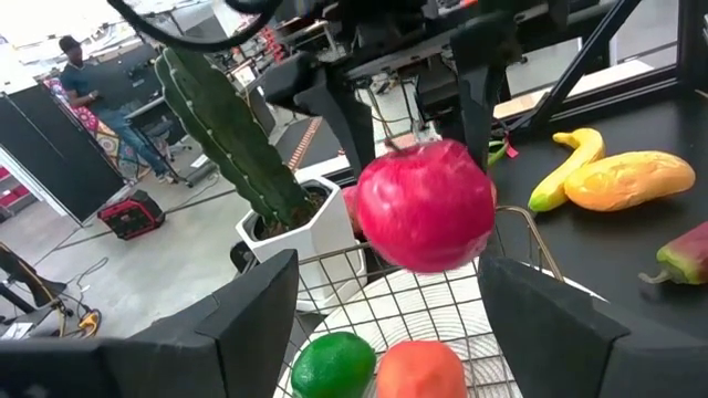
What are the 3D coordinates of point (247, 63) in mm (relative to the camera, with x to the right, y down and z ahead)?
(-1484, -1875, 4819)

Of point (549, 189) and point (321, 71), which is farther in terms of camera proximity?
point (549, 189)

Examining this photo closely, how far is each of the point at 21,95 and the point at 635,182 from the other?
5.38 meters

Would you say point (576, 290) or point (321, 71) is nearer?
point (576, 290)

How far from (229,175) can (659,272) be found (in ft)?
1.42

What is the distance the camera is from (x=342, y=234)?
1.454 feet

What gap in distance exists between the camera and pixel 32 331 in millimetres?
2552

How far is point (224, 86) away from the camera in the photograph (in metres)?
0.35

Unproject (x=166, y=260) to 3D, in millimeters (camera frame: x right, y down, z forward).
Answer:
(-1530, 466, 2859)

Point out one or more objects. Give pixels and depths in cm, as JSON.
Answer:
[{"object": "person", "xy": [95, 82], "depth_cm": 347.8}, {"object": "apple", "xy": [426, 205], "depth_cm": 17.3}]

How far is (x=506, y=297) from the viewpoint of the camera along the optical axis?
89 millimetres

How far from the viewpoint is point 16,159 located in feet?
12.48

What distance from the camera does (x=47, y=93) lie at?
4.02 meters

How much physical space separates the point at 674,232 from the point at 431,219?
13.20 inches

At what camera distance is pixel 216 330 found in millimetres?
60

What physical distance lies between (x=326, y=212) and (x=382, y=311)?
13.0 centimetres

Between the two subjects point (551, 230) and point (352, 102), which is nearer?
point (352, 102)

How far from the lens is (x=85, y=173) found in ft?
14.14
